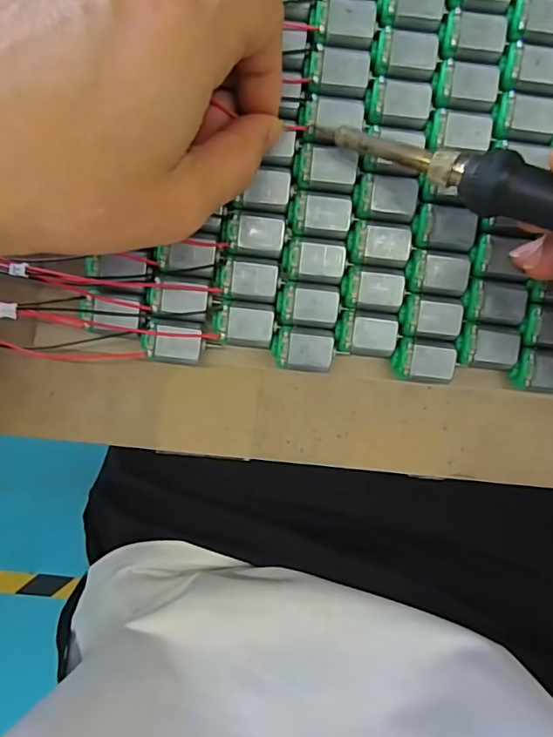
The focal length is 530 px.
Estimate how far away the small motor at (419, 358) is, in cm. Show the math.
Opposite edges: (390, 358), (455, 366)
Real size ≈ 2.9 cm
Apparent size = sqrt((455 - 390)^2 + (366 - 358)^2) = 65 px
Distance = focal length * real size / apparent size = 530 * 2.9 / 65 = 23.6 cm
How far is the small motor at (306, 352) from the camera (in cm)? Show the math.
Opposite edges: (271, 349), (334, 349)
Real size ≈ 2.9 cm
Apparent size = 334 - 271 = 63 px
Distance = focal length * real size / apparent size = 530 * 2.9 / 63 = 24.4 cm
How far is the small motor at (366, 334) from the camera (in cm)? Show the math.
Opposite edges: (335, 334), (398, 334)
Real size ≈ 2.8 cm
Apparent size = 398 - 335 = 63 px
Distance = focal length * real size / apparent size = 530 * 2.8 / 63 = 23.6 cm
